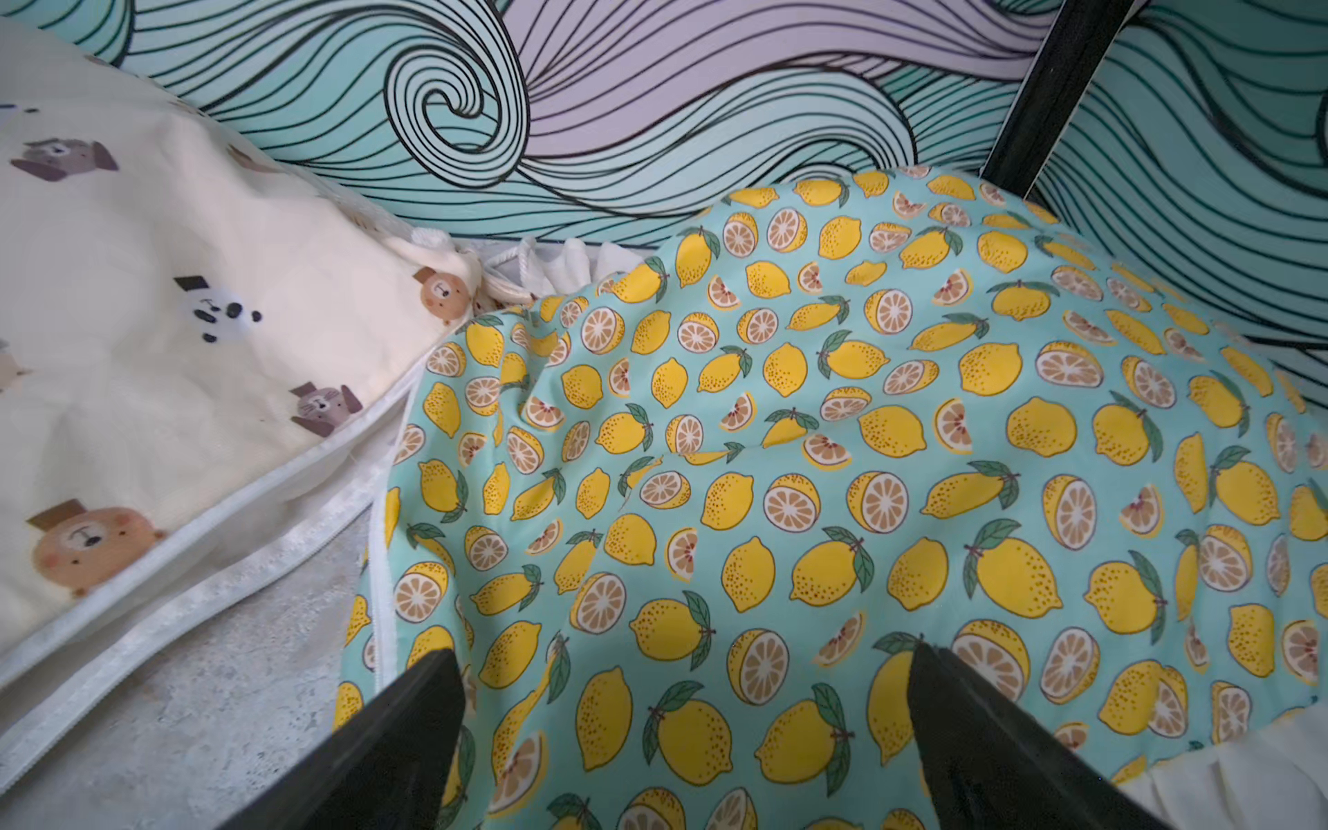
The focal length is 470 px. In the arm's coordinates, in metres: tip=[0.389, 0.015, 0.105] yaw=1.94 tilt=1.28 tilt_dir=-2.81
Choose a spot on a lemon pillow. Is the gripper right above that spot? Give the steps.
Lemon pillow: at (862, 468)
Where the gripper would land: (650, 746)
Error right in the picture ≈ 0.073 m
Error up in the picture ≈ 0.079 m
Picture right, in the arm's axes = (cos(yaw), sin(yaw)) = (cos(1.94), sin(1.94)) = (-0.361, 0.933)
Picture up, in the arm's axes = (-sin(yaw), cos(yaw)) = (-0.933, -0.361)
Move = error right * picture right + error up * picture up = 0.073 * (-0.361, 0.933) + 0.079 * (-0.933, -0.361) = (-0.100, 0.040) m
New position = tip + move = (0.389, 0.015) + (-0.100, 0.040) = (0.289, 0.055) m
Length of the move = sqrt((-0.100)^2 + 0.040^2) = 0.108 m
Lined up (within 0.02 m)? 0.108 >= 0.02, so no
